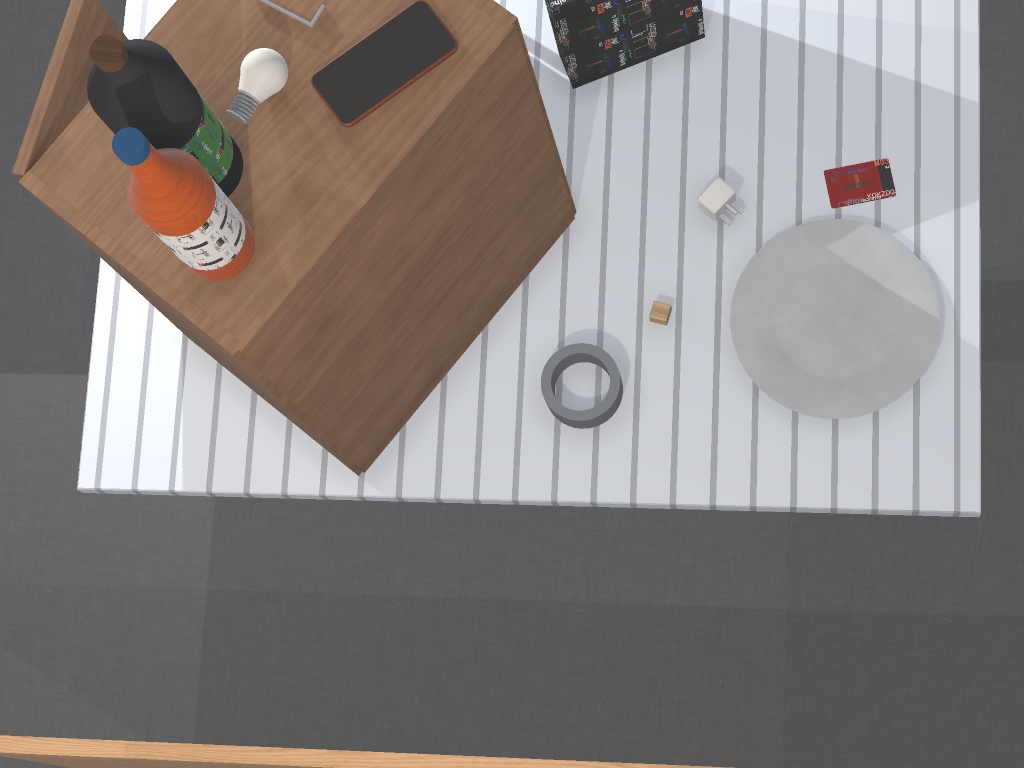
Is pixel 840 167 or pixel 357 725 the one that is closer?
pixel 840 167

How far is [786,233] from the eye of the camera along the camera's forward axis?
8.710 feet

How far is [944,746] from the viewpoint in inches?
133.07

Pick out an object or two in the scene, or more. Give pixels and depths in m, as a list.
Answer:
- charger (718, 201): 2.653 m
- phone (384, 63): 2.101 m

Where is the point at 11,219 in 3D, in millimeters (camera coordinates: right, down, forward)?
(-938, -308, 3820)

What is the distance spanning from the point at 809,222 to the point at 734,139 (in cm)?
15.7

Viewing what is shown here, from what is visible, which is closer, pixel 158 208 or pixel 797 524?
pixel 158 208

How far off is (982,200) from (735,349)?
114.1 centimetres

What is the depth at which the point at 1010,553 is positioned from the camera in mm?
3441

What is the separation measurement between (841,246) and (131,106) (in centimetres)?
111.0

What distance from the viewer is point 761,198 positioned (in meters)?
2.687

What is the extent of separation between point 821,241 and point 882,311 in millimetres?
121

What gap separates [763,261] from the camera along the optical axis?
265.2 cm

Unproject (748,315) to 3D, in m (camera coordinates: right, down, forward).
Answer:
(0.306, -0.089, 2.639)

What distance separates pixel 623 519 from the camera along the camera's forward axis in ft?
11.609

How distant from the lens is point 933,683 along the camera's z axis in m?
3.406

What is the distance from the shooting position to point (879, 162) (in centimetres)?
267.7

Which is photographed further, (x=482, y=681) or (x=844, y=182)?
(x=482, y=681)
